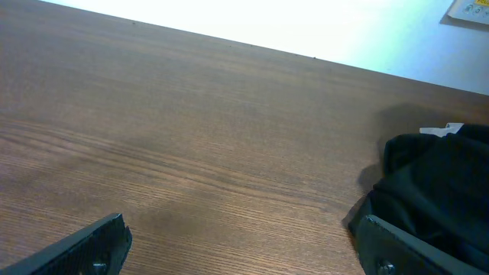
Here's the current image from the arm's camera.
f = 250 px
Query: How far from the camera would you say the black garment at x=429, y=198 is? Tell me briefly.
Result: Estimated at 9.8 in.
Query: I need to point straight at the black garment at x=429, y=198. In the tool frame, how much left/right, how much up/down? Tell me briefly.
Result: Shift 7.4 in to the right and 3.5 in down.
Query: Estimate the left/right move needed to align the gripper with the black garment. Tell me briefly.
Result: 7.4 in to the right, approximately.
